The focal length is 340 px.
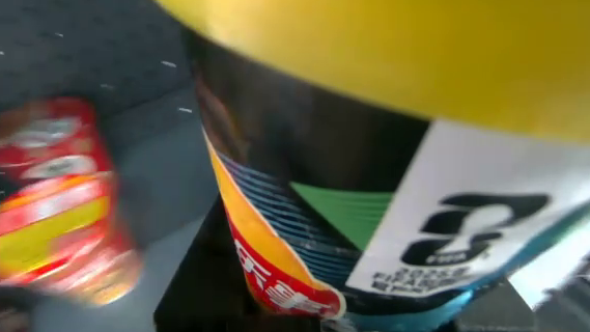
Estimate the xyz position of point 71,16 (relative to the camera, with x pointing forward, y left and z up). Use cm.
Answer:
(33.3, 22.0, 14.7)

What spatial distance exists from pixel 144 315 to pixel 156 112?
25.8cm

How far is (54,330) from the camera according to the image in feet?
0.99

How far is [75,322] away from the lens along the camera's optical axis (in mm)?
307

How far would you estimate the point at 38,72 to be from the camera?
0.35m

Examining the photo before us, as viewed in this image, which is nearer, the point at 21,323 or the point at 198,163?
the point at 21,323

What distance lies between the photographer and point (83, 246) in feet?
0.80

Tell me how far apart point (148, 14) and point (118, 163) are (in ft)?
0.59

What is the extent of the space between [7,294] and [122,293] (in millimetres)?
108

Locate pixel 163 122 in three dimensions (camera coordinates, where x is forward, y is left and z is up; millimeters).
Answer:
(469, 182, 59)

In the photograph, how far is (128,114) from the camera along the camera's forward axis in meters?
0.43

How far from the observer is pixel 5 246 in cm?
23.9

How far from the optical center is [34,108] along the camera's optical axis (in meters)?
0.34

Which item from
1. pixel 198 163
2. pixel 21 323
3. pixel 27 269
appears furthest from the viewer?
pixel 198 163

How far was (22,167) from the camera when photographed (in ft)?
1.00

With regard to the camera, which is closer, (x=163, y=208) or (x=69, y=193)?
(x=69, y=193)

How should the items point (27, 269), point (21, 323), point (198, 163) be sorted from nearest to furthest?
point (27, 269) < point (21, 323) < point (198, 163)

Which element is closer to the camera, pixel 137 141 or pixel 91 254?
pixel 91 254

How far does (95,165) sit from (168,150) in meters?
0.10

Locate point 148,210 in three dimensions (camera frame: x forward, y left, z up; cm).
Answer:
(38.2, 16.5, -5.0)

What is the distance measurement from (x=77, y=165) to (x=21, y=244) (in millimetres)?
116

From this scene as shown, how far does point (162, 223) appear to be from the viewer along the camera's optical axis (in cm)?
37.1

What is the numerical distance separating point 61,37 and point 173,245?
23.7 centimetres
